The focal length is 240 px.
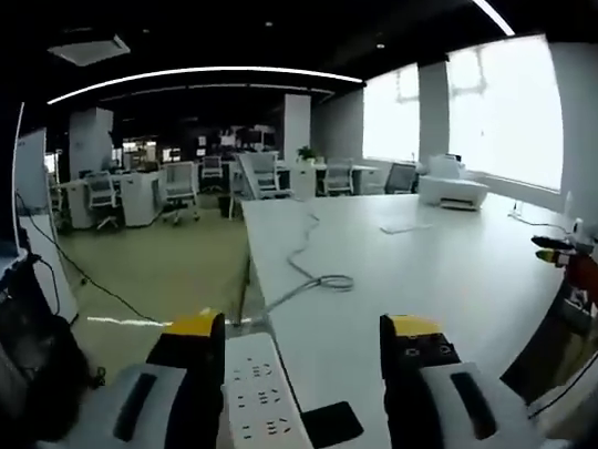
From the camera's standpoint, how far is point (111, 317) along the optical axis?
112.1 cm

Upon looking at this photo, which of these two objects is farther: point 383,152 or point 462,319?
point 383,152

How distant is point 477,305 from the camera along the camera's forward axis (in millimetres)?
338

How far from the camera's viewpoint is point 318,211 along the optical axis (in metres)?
1.03

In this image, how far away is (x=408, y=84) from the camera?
10.461 ft

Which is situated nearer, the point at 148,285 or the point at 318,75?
the point at 148,285

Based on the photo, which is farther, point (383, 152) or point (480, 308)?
point (383, 152)

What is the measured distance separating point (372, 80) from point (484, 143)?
2922mm

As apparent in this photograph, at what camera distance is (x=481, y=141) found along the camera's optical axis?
84.40 inches

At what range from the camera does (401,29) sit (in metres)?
2.02

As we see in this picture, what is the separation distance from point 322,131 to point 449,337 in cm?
655.5

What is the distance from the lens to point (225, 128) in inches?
195.76

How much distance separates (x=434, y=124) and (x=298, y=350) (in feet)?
11.93

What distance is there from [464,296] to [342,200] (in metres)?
0.94

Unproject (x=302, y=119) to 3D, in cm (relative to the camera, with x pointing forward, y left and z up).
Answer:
(550.6, -10.2, 266.7)

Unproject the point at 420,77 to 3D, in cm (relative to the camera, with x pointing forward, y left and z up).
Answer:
(281.8, -197.2, 232.7)

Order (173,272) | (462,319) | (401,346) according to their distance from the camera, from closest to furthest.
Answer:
(401,346) → (462,319) → (173,272)

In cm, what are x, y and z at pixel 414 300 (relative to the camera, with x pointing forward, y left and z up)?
(38.9, -21.9, -14.8)

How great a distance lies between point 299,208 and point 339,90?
5.33 meters

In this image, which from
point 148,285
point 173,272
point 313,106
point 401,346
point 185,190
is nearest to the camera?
point 401,346

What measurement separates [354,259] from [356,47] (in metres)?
3.65

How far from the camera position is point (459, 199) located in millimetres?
1123

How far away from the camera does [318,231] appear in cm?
77.8
